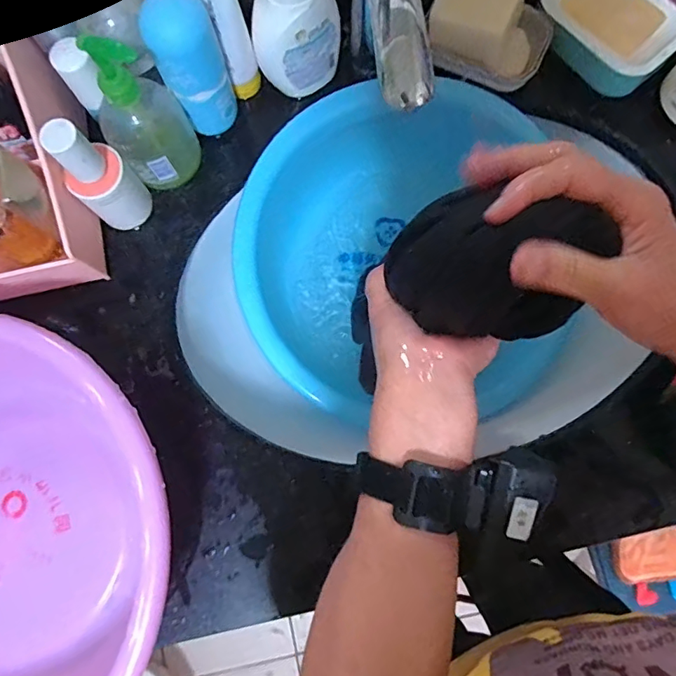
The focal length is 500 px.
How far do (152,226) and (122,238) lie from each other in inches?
1.19

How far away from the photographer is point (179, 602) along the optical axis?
41.8 centimetres

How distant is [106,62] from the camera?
370 mm

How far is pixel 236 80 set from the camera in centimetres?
47.5

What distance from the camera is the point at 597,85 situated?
1.585ft

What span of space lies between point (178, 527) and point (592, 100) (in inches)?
21.75

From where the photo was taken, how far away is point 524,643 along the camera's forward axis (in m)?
0.246

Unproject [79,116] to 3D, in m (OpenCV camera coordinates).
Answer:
(-0.227, -0.194, 0.439)

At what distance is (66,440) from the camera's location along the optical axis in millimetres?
448

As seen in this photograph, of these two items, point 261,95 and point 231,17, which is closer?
point 231,17

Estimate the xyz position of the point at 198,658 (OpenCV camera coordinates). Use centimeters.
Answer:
(-32.4, 74.4, 116.1)

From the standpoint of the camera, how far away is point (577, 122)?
496mm

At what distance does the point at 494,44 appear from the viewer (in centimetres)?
44.4

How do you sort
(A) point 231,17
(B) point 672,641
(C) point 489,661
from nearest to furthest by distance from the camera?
(B) point 672,641, (C) point 489,661, (A) point 231,17

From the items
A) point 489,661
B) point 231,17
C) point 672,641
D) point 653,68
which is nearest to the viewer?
point 672,641

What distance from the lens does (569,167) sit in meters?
0.239

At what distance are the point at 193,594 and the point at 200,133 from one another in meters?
0.420

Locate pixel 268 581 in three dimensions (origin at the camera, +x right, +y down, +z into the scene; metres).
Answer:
(-0.058, 0.202, 0.415)

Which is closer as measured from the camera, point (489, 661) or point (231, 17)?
point (489, 661)

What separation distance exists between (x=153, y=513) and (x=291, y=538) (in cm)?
13.6

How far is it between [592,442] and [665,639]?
227mm

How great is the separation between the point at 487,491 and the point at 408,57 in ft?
1.018
